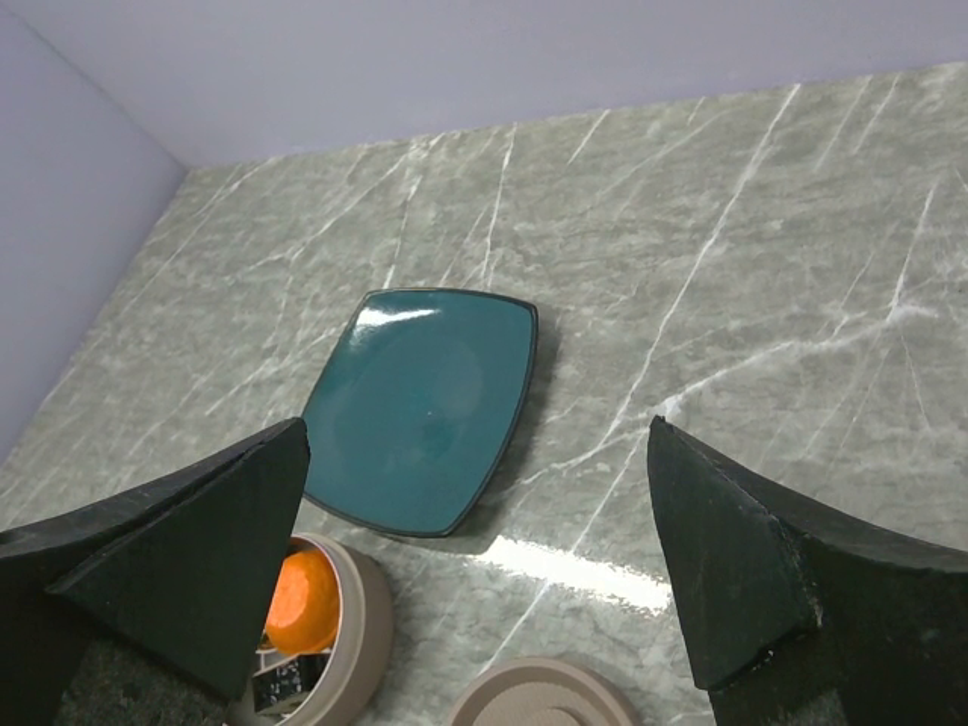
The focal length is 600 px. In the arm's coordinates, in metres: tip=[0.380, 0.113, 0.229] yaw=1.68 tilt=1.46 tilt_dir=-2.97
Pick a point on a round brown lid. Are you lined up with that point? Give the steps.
Round brown lid: at (525, 691)
Spot straight below the gripper: (669, 594)
Gap right in the image ≈ -0.078 m
Gap up in the image ≈ -0.045 m
Image right, in the arm's axes = (cos(yaw), sin(yaw)) = (cos(1.68), sin(1.68)) = (-0.109, 0.994)
Image up, in the arm's axes = (-sin(yaw), cos(yaw)) = (-0.994, -0.109)
Move = gap right × image right + gap up × image up = -0.078 × (-0.109, 0.994) + (-0.045) × (-0.994, -0.109) = (0.053, -0.073) m
Target = tip + move = (0.380, 0.113) + (0.053, -0.073) = (0.433, 0.040) m
Distance to move = √(0.053² + (-0.073)²) = 0.090 m
Lined up (within 0.02 m)? 0.090 ≥ 0.02, so no
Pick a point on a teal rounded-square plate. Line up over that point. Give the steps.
Teal rounded-square plate: at (415, 404)
Spot straight below the gripper: (669, 594)
Gap right in the image ≈ -0.161 m
Gap up in the image ≈ 0.141 m
Image right, in the arm's axes = (cos(yaw), sin(yaw)) = (cos(1.68), sin(1.68)) = (-0.109, 0.994)
Image up, in the arm's axes = (-sin(yaw), cos(yaw)) = (-0.994, -0.109)
Move = gap right × image right + gap up × image up = -0.161 × (-0.109, 0.994) + 0.141 × (-0.994, -0.109) = (-0.123, -0.175) m
Target = tip + move = (0.380, 0.113) + (-0.123, -0.175) = (0.257, -0.062) m
Distance to move = √((-0.123)² + (-0.175)²) = 0.214 m
Already lined up (within 0.02 m)? 0.214 ≥ 0.02, so no
